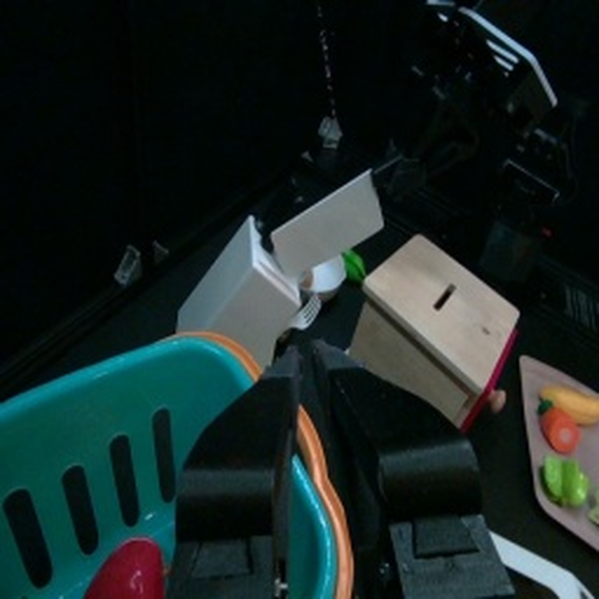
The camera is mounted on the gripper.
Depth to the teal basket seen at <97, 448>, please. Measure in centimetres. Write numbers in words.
twenty-eight centimetres
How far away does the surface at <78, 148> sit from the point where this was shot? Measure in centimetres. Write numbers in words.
forty-one centimetres
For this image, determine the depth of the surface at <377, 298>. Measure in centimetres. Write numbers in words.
forty-five centimetres
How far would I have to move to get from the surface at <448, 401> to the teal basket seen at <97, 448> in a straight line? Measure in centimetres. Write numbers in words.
thirty-seven centimetres
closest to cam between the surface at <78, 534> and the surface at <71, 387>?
the surface at <71, 387>
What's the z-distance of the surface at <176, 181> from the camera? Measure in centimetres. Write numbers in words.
fifty-nine centimetres
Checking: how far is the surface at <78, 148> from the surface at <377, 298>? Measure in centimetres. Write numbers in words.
thirty-seven centimetres
